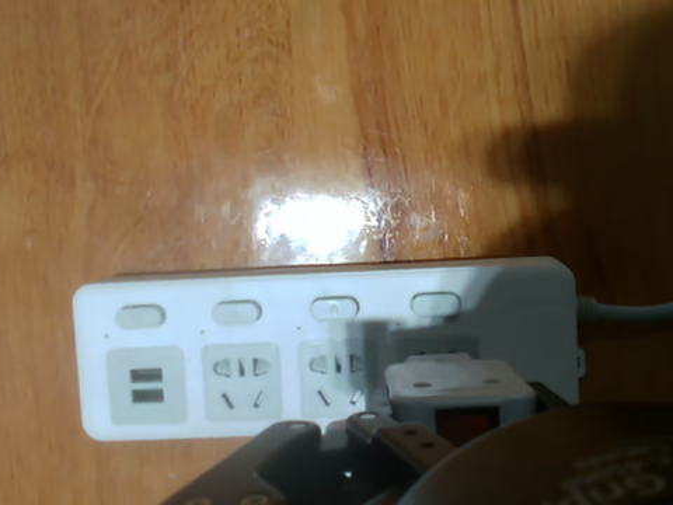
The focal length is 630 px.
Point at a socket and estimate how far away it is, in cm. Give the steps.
Location: (241, 365)
Edges: (240, 345), (243, 420)
Size in pixels = √((243 - 240)² + (420 - 345)²) = 75 px
True size ≈ 3.2 cm
Distance from the camera = focal length · true size / size in pixels = 630 · 3.2 / 75 = 26.9 cm
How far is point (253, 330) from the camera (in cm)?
26.8
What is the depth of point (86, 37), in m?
0.302
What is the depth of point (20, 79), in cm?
30.6
